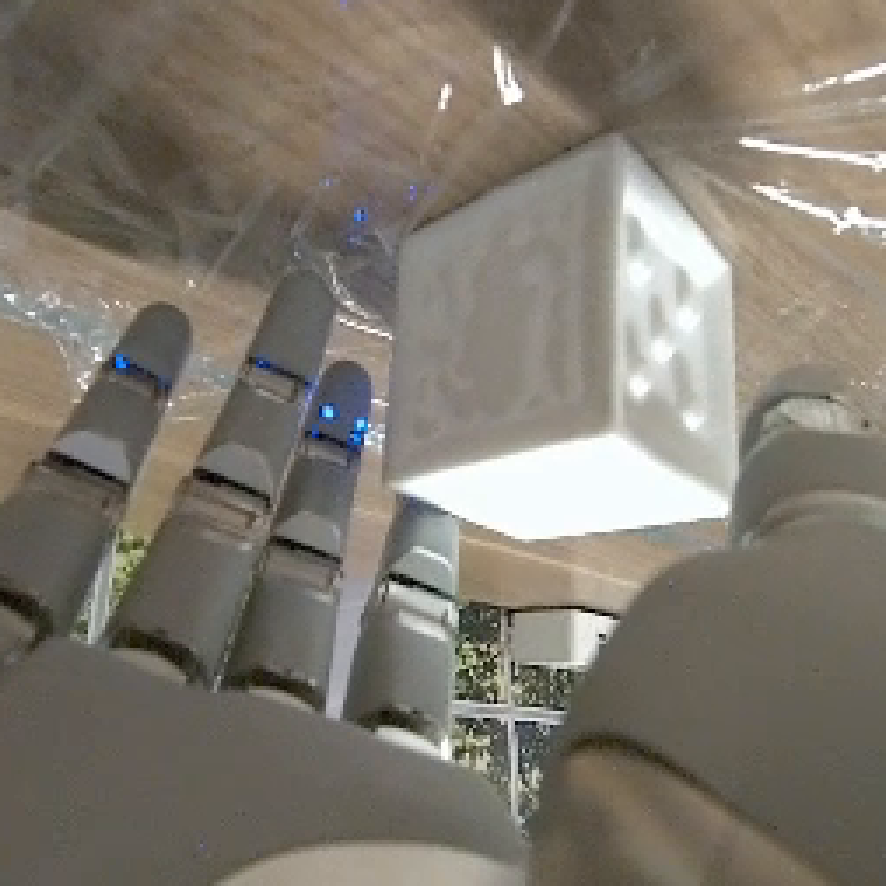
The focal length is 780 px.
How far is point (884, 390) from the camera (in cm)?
22.9
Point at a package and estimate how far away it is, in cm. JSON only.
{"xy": [569, 344], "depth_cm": 13.2}
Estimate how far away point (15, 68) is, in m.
0.13
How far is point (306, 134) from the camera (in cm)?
14.2
